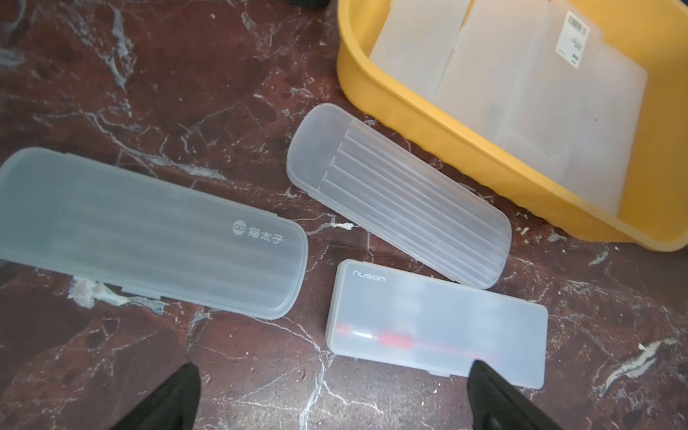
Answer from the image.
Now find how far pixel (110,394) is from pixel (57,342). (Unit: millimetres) 51 millimetres
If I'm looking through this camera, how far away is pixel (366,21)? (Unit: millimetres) 247 millimetres
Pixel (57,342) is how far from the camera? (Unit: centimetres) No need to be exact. 18 centimetres
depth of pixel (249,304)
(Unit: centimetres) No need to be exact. 20 centimetres
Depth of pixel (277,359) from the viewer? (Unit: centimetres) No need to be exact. 22 centimetres
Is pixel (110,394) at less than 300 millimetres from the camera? yes
